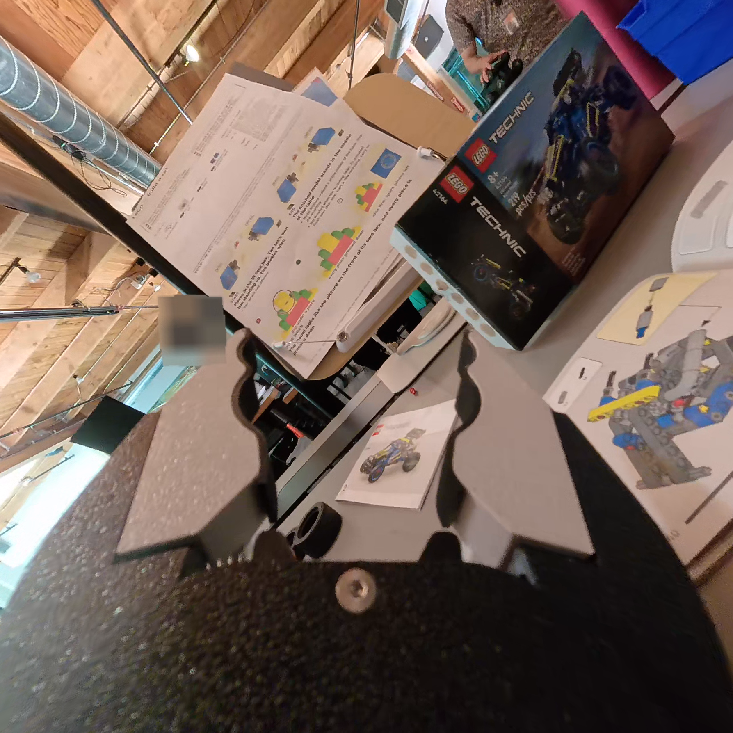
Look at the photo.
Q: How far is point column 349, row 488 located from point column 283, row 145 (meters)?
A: 0.429
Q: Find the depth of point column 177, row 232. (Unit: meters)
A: 0.464
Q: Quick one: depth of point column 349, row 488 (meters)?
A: 0.329
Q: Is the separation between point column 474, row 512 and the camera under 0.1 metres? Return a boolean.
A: True
